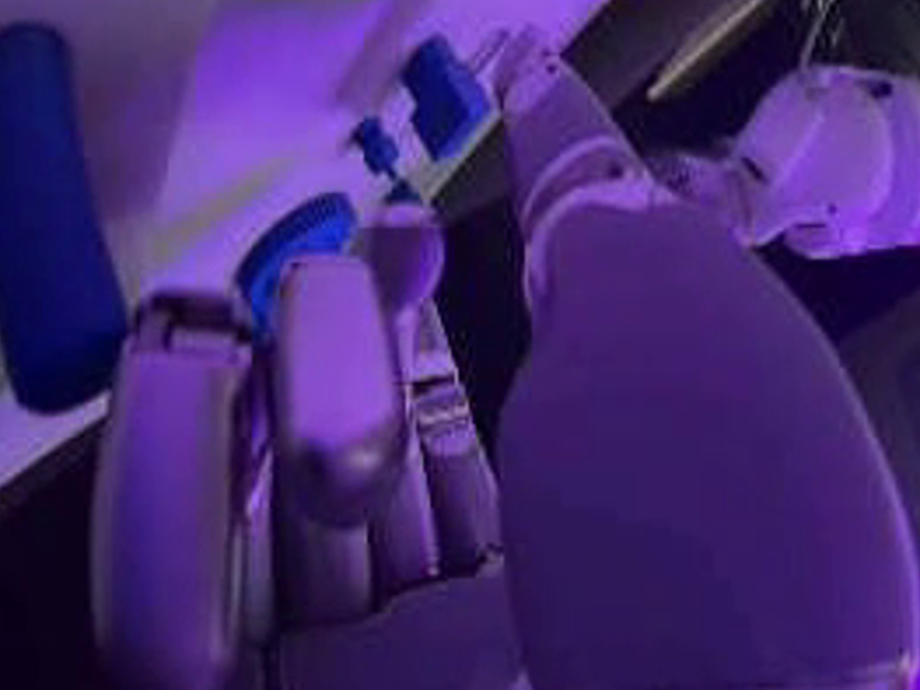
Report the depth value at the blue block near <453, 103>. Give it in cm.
13.5 cm
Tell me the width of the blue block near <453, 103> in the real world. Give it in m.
0.021 m
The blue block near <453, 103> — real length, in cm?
2.9 cm
